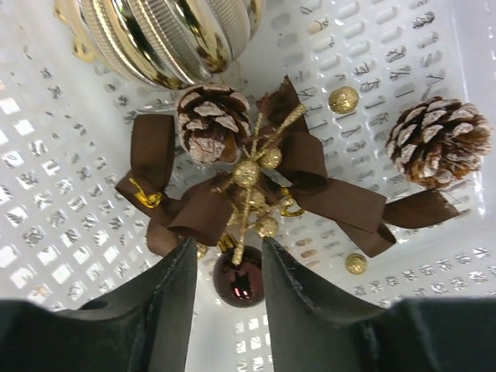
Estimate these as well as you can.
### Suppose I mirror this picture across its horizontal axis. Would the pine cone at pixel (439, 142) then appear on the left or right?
right

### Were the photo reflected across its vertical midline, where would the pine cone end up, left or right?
left

